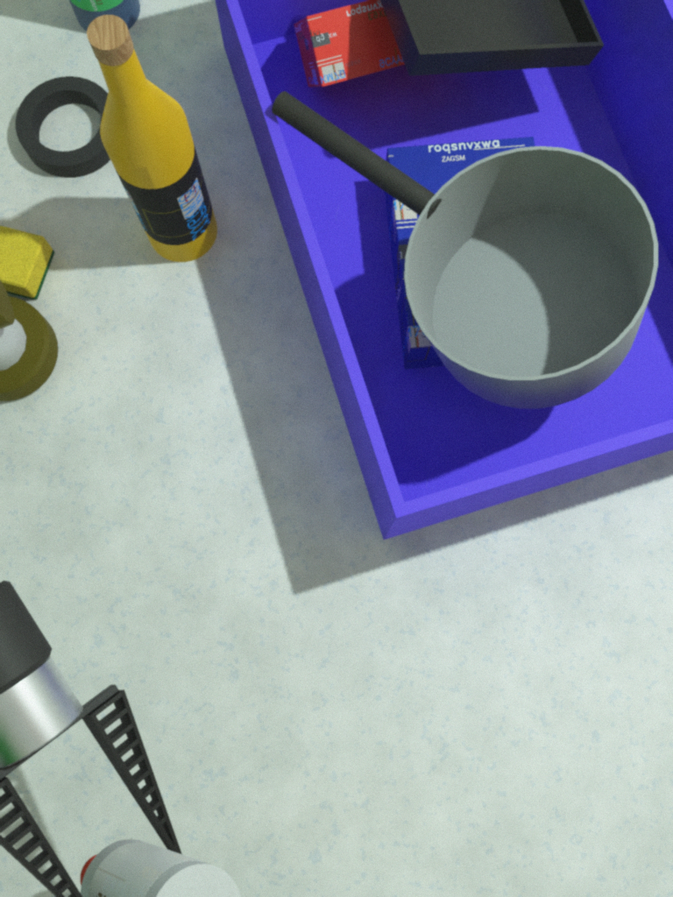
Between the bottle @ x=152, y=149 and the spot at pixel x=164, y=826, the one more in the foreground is the spot at pixel x=164, y=826.
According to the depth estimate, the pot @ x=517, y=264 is 76.4 cm from the camera.
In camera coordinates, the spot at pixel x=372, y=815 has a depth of 75.2 cm.
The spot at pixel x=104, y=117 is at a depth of 67.5 cm.
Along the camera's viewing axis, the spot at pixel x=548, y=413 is 83.4 cm out.
